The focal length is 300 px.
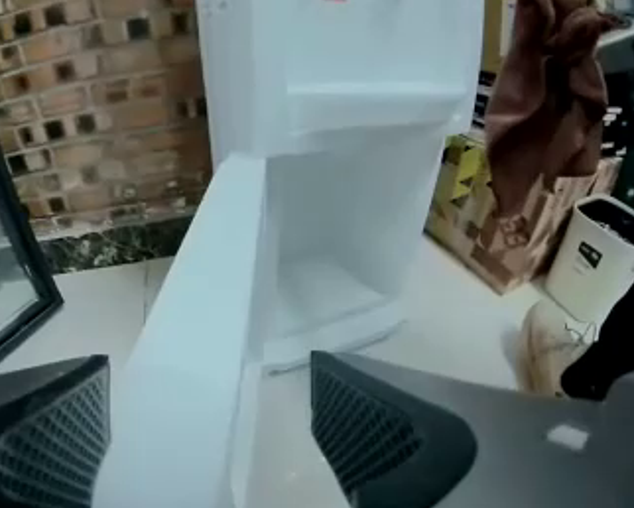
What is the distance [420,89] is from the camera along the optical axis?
285mm

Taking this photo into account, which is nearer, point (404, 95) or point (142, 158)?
point (404, 95)

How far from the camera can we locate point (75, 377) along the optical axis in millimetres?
56

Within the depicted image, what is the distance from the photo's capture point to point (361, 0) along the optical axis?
246 mm

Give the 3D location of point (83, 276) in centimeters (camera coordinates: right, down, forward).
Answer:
(-58.0, 7.9, 60.2)

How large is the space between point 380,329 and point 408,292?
0.621 feet

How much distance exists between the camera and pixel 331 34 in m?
0.251

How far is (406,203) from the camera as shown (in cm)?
45.6

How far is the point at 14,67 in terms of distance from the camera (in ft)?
1.002

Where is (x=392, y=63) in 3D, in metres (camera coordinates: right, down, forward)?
(0.096, -0.202, 0.301)

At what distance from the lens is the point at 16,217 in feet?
1.144

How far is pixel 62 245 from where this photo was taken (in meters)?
0.556

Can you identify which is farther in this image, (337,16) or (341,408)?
(337,16)

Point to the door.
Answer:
(190,357)

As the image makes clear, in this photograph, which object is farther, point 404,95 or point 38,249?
point 38,249

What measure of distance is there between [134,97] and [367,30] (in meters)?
0.484

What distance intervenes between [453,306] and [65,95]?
38.22 inches

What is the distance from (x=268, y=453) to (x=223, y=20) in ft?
1.908
